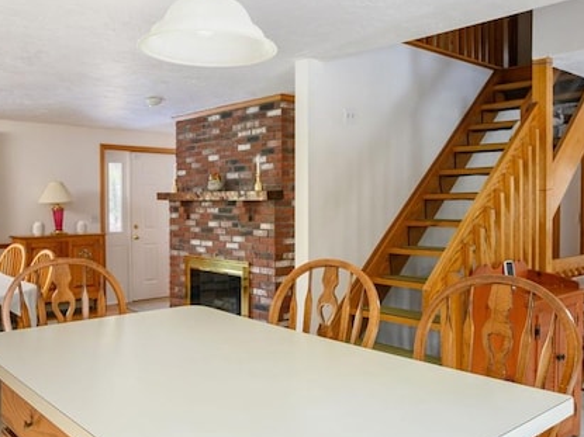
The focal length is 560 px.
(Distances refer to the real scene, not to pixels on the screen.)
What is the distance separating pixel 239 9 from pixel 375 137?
3.01 meters

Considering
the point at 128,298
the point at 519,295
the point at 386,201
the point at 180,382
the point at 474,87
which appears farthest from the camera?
the point at 128,298

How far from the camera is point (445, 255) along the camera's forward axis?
311 centimetres

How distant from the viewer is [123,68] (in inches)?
147

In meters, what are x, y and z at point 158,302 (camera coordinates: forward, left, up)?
(7.16, 1.75, -1.11)

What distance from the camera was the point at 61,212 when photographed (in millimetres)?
6226

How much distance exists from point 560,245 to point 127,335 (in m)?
5.92

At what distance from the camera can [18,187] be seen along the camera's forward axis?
618 cm

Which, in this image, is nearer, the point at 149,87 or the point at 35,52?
the point at 35,52

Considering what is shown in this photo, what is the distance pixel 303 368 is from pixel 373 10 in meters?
1.93

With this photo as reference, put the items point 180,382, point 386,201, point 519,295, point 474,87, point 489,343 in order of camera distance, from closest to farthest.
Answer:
point 180,382, point 489,343, point 519,295, point 386,201, point 474,87

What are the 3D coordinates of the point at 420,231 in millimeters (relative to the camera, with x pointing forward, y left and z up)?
(4739, -1063, -106)

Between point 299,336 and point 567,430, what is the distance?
85.9 inches

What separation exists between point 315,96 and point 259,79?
0.58 m

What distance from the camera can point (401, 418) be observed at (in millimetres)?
1158

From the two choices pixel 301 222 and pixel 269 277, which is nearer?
pixel 301 222

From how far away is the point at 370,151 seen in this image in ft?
14.3

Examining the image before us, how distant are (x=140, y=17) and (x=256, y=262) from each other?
2481mm

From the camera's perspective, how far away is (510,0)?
264 centimetres

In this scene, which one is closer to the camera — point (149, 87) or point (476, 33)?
point (149, 87)

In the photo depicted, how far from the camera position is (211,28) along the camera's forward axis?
142 cm

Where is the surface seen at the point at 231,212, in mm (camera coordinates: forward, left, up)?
(5027, 555, 51)

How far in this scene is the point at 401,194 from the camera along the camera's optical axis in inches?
187
